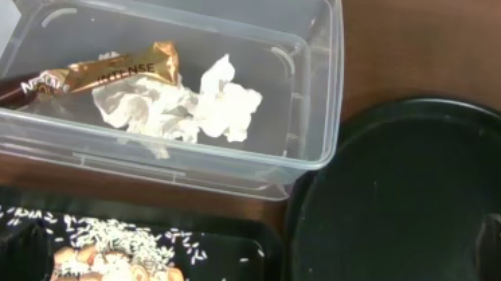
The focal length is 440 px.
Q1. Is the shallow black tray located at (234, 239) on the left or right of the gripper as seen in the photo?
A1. Left, I think.

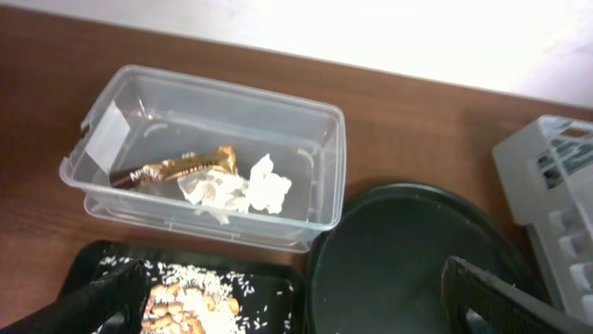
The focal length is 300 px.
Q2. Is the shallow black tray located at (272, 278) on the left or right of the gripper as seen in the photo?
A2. Left, I think.

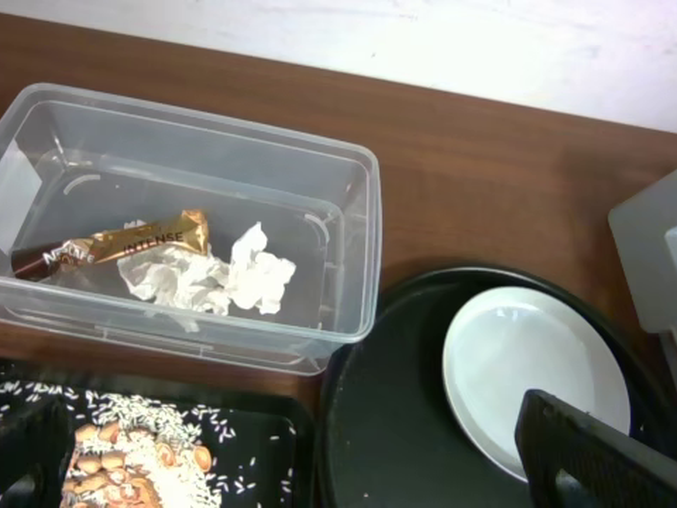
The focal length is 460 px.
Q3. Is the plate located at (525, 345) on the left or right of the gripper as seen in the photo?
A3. Right, I think.

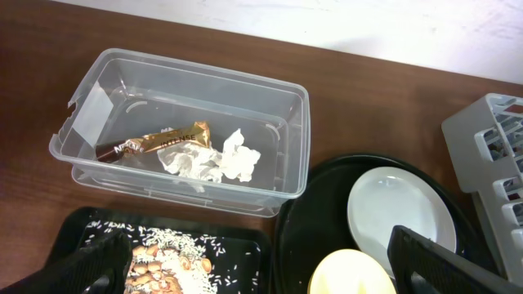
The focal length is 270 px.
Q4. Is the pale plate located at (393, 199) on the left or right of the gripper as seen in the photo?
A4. Right, I think.

